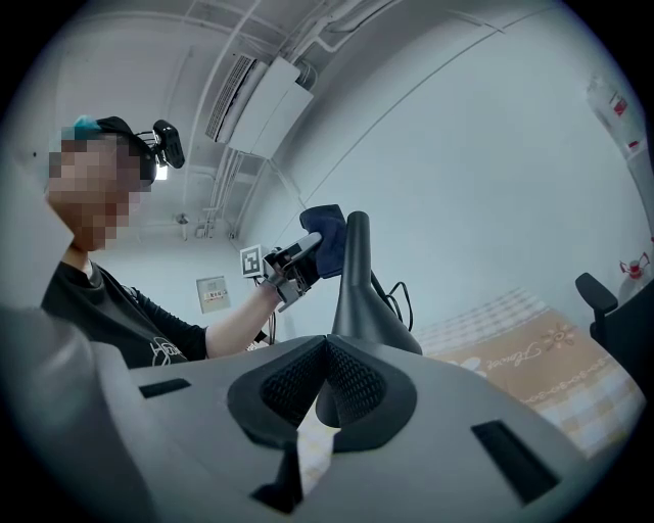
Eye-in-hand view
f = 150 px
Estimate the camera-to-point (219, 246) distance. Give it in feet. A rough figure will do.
It's 9 ft away.
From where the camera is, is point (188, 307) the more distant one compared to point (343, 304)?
Yes.
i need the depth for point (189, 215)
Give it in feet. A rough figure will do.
Approximately 7 ft.
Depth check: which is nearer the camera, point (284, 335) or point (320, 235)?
That's point (320, 235).
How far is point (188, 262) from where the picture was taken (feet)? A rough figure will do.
Its depth is about 7 ft.
